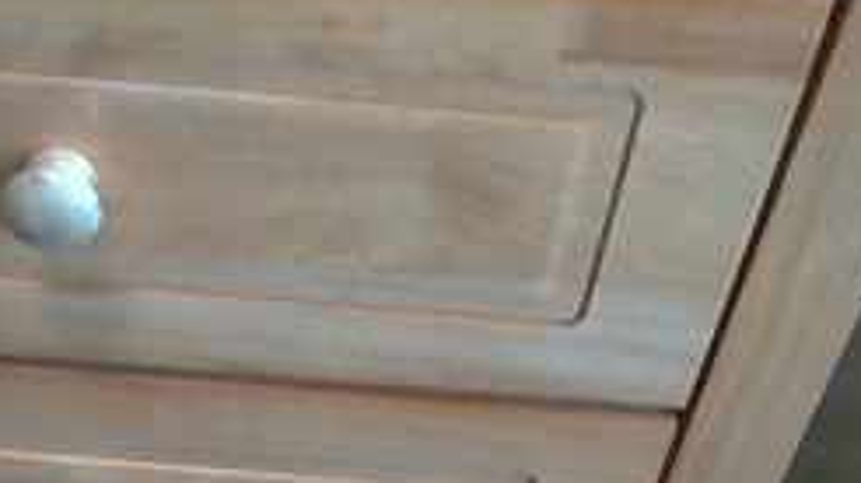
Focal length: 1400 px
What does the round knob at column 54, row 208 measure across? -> 1.0in
